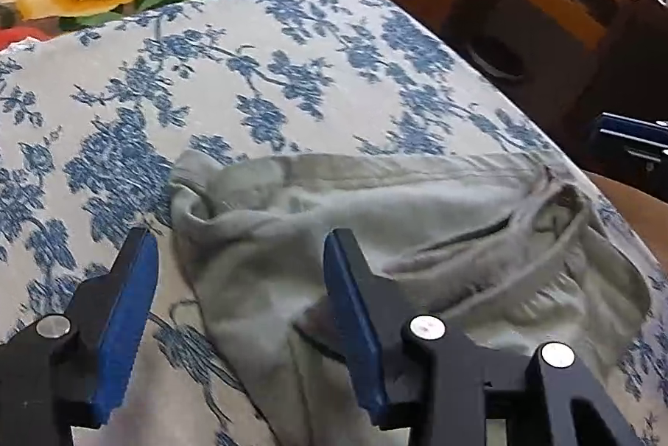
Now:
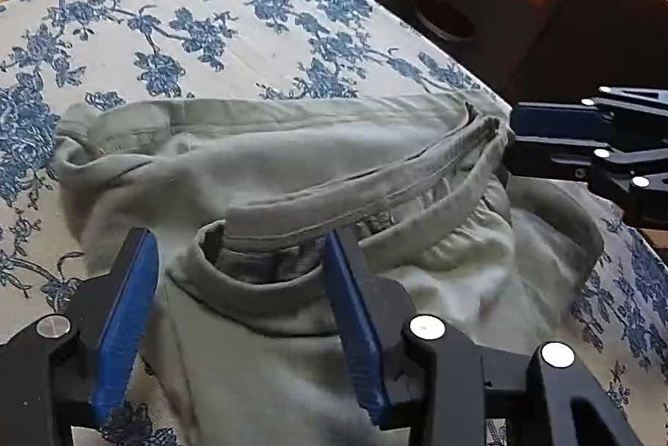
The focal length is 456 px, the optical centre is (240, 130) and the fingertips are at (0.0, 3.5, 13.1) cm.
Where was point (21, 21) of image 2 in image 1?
[117, 51]
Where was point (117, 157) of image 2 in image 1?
[242, 213]
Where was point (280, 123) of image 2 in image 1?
[379, 179]
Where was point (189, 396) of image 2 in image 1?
[310, 443]
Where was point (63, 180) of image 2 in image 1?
[182, 231]
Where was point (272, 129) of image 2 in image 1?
[373, 185]
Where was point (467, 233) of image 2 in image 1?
[550, 295]
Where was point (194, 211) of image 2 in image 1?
[310, 267]
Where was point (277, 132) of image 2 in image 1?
[378, 188]
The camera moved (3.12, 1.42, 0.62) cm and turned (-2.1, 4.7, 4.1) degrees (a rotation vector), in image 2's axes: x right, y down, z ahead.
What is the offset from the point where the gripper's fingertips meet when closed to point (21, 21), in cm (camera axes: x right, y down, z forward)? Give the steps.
In image 1: (117, 51)
Lens distortion: too large to triangulate
Estimated depth ≈ 22.6 cm
Right of the camera ≈ -12.1 cm
Down from the camera ≈ -6.0 cm
From the fingertips = (right, down, depth) - fingertips = (-12.1, -6.0, 22.6) - (0.0, 3.5, 13.1) = (-12.1, -9.5, 9.5) cm
Between the fingers? no
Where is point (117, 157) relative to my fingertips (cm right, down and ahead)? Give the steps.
In image 1: (242, 213)
Lens distortion: small
With the camera's turn undone = (242, 213) rotated by (2.1, -4.7, -4.1) degrees = (210, 197)
Disparity in x = 210 - 117 = 93 px
Pixels from centre = 210 - 240 = -30 px
Depth = (focal length × move right - pixels from centre × move ahead) / disparity = (456 × 3.12 - (-30) × 0.62) / 93 = (1422.72 - (-18.6)) / 93 = 1441.32 / 93 = 15.5 cm
Right of the camera = (x - centre x) × depth / focal length = (117 - 240) × 15.5 / 456 = -4.2 cm
Down from the camera = (y - centre y) × depth / focal length = (157 - 130) × 15.5 / 456 = 0.9 cm
From the fingertips = (right, down, depth) - fingertips = (-4.2, 0.9, 15.5) - (0.0, 3.5, 13.1) = (-4.2, -2.6, 2.4) cm
Between the fingers? no
